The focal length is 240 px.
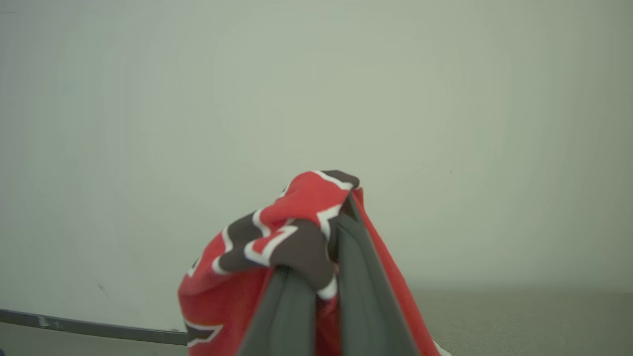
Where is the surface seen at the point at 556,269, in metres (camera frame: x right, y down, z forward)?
(0.612, 0.235, 0.610)

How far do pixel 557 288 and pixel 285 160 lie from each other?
0.784 meters

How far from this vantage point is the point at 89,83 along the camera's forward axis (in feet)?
1.528

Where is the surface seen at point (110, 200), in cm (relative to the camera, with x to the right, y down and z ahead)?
(-46.6, 5.1, 54.1)

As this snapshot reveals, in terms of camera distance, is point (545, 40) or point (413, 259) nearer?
point (545, 40)

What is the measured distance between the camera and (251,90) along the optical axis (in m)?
0.473

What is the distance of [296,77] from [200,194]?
1.058 ft

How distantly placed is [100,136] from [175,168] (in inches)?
6.48

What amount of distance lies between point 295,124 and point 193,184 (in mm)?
260

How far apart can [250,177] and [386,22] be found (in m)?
0.394

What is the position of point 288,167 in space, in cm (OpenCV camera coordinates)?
(-6.0, -2.1, 51.9)

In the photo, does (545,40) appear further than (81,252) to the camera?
No

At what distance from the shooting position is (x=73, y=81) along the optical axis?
0.464 m

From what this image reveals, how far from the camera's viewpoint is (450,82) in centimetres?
46.8

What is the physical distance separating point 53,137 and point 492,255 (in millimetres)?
1028

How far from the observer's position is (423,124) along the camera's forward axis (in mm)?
493

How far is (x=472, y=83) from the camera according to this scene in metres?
0.468

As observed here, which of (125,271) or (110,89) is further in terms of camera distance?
(125,271)

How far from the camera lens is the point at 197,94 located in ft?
1.557

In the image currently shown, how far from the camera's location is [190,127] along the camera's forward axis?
1.624 feet

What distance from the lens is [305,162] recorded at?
0.516m
